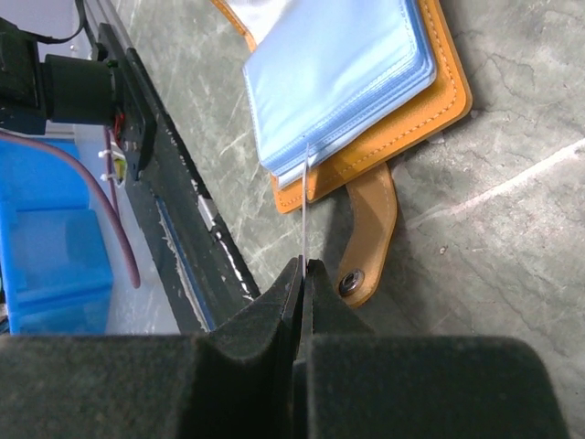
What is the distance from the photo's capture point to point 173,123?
1.100 ft

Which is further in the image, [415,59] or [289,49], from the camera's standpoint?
[289,49]

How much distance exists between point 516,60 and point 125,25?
1.382 feet

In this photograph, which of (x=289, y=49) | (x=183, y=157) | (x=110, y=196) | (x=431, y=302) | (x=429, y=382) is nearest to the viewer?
(x=429, y=382)

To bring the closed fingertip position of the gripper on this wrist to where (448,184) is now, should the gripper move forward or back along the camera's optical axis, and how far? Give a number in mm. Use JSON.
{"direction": "back", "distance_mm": 25}

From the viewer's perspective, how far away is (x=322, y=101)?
14.4cm

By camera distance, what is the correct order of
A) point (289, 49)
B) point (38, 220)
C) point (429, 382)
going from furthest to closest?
point (38, 220) → point (289, 49) → point (429, 382)

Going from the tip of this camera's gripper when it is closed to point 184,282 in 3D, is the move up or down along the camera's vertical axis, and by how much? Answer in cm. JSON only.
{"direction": "down", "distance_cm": 3.0}

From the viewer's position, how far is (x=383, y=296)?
0.152 meters

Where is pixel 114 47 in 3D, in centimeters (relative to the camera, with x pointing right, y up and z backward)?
(-18.5, 18.0, -42.6)

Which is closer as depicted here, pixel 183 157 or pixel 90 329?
pixel 183 157

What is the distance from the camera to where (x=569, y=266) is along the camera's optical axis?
0.097 m

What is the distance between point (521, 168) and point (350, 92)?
0.060 meters

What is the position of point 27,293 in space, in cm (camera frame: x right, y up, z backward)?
(-30.9, -8.6, -48.5)

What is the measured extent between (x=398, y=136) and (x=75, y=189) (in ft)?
1.976

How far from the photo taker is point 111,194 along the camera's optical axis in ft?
1.601

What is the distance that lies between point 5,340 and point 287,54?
15.0cm

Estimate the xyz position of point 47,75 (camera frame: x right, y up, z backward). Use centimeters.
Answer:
(-21.8, 12.9, -36.8)

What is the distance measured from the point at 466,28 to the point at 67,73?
0.373 m

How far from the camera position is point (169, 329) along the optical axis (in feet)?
1.185

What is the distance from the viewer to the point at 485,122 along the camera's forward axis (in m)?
0.113

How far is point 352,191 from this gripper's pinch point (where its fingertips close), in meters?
0.034

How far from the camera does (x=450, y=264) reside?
126 millimetres

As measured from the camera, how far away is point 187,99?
29.7 cm

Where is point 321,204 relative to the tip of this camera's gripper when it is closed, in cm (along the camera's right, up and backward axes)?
(0.8, 2.5, -2.9)

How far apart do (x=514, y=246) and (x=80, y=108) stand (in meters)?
0.399
